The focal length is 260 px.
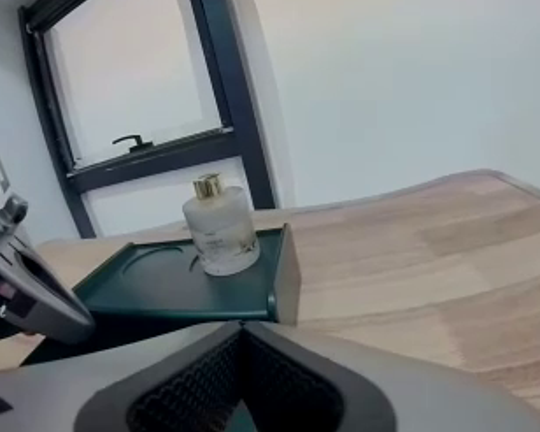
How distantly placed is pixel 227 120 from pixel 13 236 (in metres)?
0.711

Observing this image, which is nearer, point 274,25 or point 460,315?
point 460,315

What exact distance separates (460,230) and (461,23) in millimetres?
757

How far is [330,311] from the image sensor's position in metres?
0.275

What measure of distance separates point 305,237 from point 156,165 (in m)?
0.703

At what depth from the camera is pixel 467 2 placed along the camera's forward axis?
0.583 meters

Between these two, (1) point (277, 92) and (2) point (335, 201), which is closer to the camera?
(1) point (277, 92)

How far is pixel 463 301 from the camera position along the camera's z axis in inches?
9.16

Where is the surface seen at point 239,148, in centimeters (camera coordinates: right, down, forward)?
(-9.5, -21.1, 80.5)

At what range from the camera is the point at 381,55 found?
0.704 metres

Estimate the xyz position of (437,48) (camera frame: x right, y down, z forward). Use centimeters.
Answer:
(53.6, -50.8, 66.4)

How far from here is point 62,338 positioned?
174 mm

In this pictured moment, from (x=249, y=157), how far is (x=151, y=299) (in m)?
0.629

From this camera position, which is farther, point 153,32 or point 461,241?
point 153,32

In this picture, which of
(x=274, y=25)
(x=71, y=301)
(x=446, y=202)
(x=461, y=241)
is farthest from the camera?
(x=274, y=25)

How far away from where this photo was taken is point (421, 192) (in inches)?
19.49

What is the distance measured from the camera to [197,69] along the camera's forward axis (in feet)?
2.574

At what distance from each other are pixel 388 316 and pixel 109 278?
0.319 metres

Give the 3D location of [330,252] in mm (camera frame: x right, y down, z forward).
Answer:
(88, 53, 383)

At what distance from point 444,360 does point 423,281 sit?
0.106m

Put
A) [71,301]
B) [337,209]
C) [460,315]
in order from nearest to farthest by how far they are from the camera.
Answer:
[71,301]
[460,315]
[337,209]

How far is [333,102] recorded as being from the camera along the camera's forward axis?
30.90 inches

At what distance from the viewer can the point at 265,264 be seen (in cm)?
26.2
